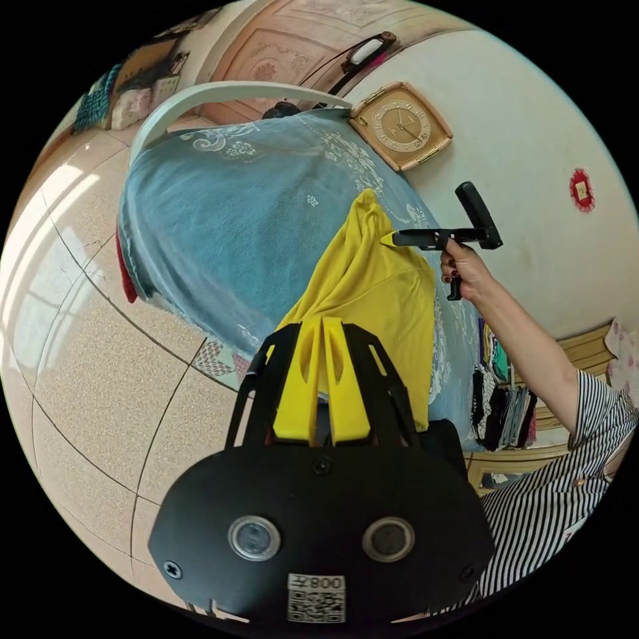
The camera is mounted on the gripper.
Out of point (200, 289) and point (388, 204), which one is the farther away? point (388, 204)
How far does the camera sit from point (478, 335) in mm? 1196 mm
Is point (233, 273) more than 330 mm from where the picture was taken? no
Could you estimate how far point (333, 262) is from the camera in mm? 318 mm
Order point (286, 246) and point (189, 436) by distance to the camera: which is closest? point (286, 246)
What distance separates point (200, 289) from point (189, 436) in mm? 750 mm
